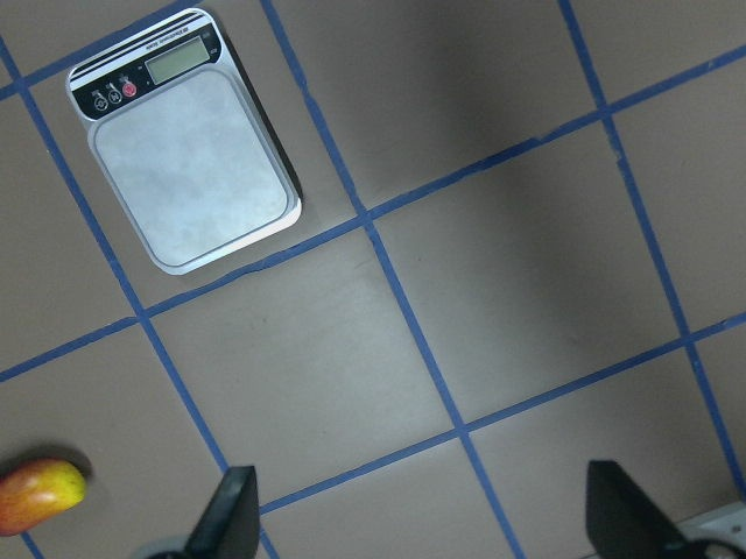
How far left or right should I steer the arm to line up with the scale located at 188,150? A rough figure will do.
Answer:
left: 18 centimetres
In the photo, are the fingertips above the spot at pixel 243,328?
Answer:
no
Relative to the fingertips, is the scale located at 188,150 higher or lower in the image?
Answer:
higher
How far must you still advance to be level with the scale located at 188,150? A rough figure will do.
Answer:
approximately 33 centimetres
